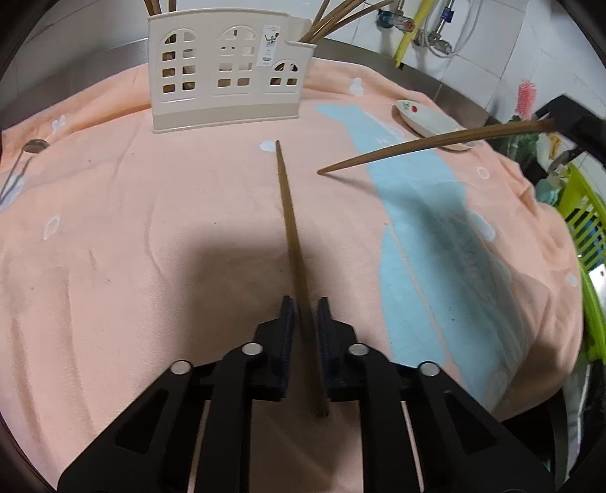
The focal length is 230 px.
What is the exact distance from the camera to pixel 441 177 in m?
0.275

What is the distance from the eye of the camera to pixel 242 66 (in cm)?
19.0

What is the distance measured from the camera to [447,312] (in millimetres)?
147

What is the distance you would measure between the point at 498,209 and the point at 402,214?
0.752ft

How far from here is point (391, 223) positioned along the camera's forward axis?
190 mm

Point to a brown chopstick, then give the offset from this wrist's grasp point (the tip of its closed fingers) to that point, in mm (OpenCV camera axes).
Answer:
(290,212), offset (-11, -58, 38)

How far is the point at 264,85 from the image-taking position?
0.729 feet

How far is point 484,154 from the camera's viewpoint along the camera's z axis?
0.346 m

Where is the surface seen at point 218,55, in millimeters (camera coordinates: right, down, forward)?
(-89, -193, 167)

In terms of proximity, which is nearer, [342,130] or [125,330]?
[125,330]

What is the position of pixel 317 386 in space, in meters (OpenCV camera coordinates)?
(0.006, 0.072, 0.103)

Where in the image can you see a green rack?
[583, 228]

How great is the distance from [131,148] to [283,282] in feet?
0.715

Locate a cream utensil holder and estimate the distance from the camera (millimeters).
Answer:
(227, 72), 189 millimeters

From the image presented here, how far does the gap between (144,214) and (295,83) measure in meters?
0.228

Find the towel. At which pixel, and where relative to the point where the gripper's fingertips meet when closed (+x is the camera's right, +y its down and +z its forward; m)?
(152,235), offset (-0.103, -0.041, 0.002)

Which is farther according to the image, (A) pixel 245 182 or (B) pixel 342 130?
(B) pixel 342 130

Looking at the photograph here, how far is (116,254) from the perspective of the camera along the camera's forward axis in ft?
0.383

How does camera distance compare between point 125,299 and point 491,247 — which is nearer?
point 125,299

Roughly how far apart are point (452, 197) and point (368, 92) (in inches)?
11.96

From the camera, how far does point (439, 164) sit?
306mm
